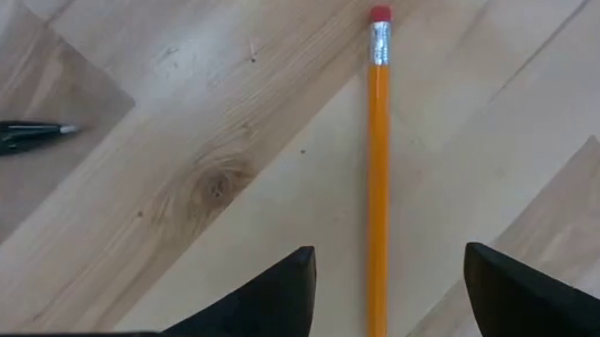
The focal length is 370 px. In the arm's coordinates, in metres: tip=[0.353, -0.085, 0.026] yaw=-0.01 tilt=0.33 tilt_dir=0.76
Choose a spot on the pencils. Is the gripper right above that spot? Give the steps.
Pencils: at (377, 193)
Spot straight below the gripper: (361, 237)
Error right in the image: about 0.006 m
Error up in the image: about 0.017 m
Image right, in the arm's axes = (cos(yaw), sin(yaw)) = (cos(-0.01), sin(-0.01)) = (1.000, -0.010)
Image up, in the arm's axes = (-sin(yaw), cos(yaw)) = (0.010, 1.000)
Move = error right * image right + error up * image up = 0.006 * (1.000, -0.010) + 0.017 * (0.010, 1.000) = (0.006, 0.017) m
Goal = tip + move = (0.353, -0.085) + (0.006, 0.017) = (0.359, -0.068) m
Length of the move = sqrt(0.006^2 + 0.017^2) = 0.018 m
Lined up (within 0.02 m)? 0.018 < 0.02, so yes
